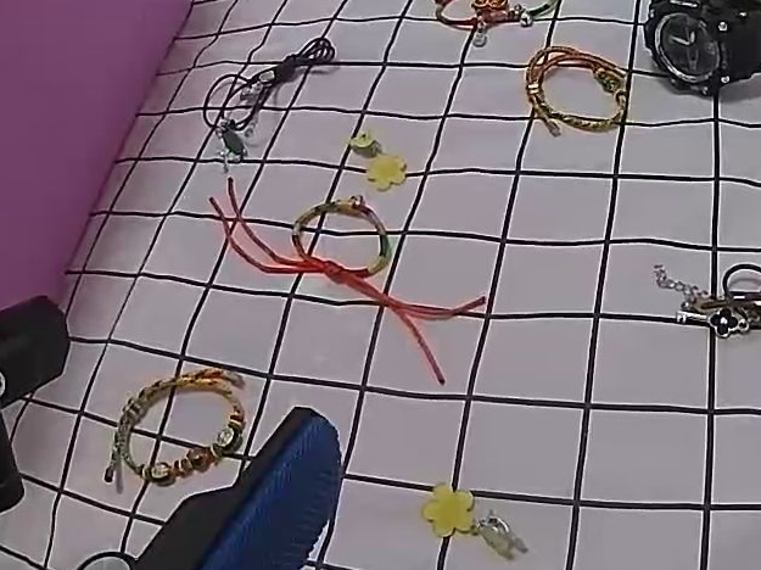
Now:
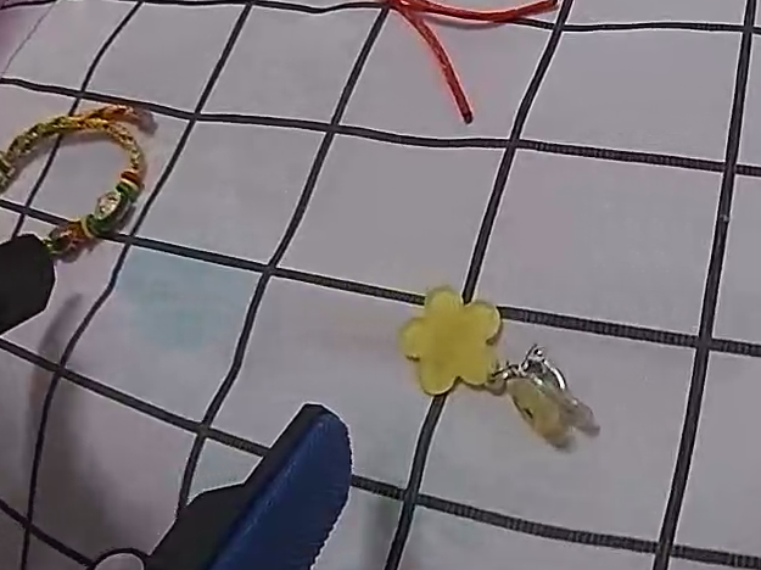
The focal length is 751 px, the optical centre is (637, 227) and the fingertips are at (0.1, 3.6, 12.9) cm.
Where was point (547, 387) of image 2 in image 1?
[499, 531]
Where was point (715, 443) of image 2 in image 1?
[585, 552]
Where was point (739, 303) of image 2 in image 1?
[593, 480]
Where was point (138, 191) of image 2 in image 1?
[242, 427]
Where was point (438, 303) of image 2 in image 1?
[440, 491]
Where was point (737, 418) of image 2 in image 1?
[597, 538]
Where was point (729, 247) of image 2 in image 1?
[588, 451]
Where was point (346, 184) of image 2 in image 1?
[376, 423]
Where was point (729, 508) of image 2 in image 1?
out of view
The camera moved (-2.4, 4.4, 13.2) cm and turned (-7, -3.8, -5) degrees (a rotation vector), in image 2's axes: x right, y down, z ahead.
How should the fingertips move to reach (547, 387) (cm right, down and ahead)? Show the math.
In image 1: (499, 531)
Lens distortion: too large to triangulate
Depth ≈ 13.3 cm
Right of the camera = (x - centre x) × depth / focal length = (547 - 637) × 13.3 / 751 = -1.6 cm
Down from the camera = (y - centre y) × depth / focal length = (387 - 227) × 13.3 / 751 = 2.8 cm
Offset = (right, down, depth) - fingertips = (-1.6, 2.8, 13.3) - (0.1, 3.6, 12.9) = (-1.7, -0.8, 0.4) cm
Between the fingers? maybe
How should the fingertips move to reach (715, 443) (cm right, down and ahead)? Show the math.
In image 1: (585, 552)
Lens distortion: too large to triangulate
Depth ≈ 12.6 cm
Right of the camera = (x - centre x) × depth / focal length = (715 - 637) × 12.6 / 751 = 1.3 cm
Down from the camera = (y - centre y) × depth / focal length = (443 - 227) × 12.6 / 751 = 3.6 cm
Offset = (right, down, depth) - fingertips = (1.3, 3.6, 12.6) - (0.1, 3.6, 12.9) = (1.2, 0.0, -0.3) cm
Between the fingers? yes
